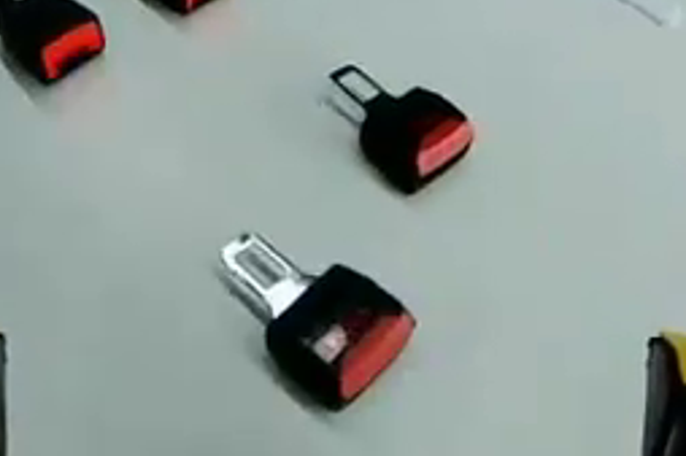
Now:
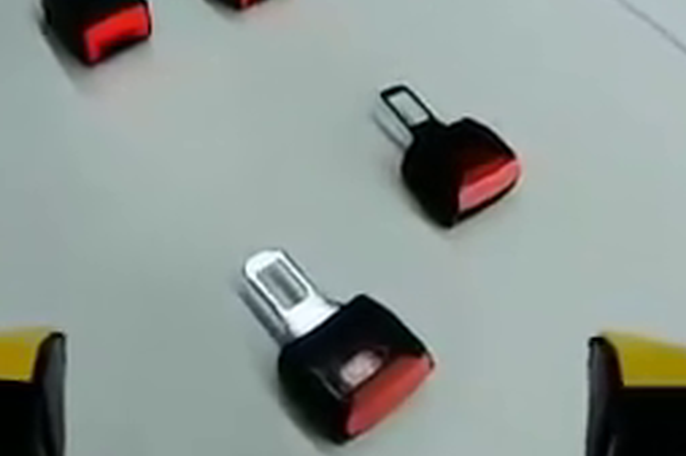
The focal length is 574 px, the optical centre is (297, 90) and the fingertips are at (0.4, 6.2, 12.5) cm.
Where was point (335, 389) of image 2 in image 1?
[324, 357]
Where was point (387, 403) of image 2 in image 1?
[375, 364]
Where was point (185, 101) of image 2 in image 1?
[143, 106]
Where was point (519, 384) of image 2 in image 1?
[501, 333]
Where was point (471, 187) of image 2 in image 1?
[428, 153]
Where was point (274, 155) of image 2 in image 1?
[234, 145]
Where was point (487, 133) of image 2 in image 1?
[438, 100]
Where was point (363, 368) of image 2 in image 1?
[345, 333]
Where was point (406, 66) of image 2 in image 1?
[352, 46]
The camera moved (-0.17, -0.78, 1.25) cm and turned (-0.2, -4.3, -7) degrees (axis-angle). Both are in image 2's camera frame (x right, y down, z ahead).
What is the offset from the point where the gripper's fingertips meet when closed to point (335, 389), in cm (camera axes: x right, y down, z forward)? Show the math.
Same point in image 1: (324, 357)
Lens distortion: too large to triangulate
Estimated depth ≈ 18.9 cm
Right of the camera ≈ 1.4 cm
Down from the camera ≈ 10.9 cm
Offset = (right, down, depth) − fingertips = (1.4, 10.9, 18.9) − (0.4, 6.2, 12.5) = (1.0, 4.7, 6.4) cm
Is that point where the fingertips would close? no
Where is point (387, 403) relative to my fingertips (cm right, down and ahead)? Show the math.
Same point in image 1: (375, 364)
Lens distortion: too large to triangulate
Estimated depth ≈ 19.4 cm
Right of the camera ≈ 3.4 cm
Down from the camera ≈ 12.0 cm
Offset = (right, down, depth) − fingertips = (3.4, 12.0, 19.4) − (0.4, 6.2, 12.5) = (3.0, 5.8, 6.9) cm
Is that point where the fingertips would close? no
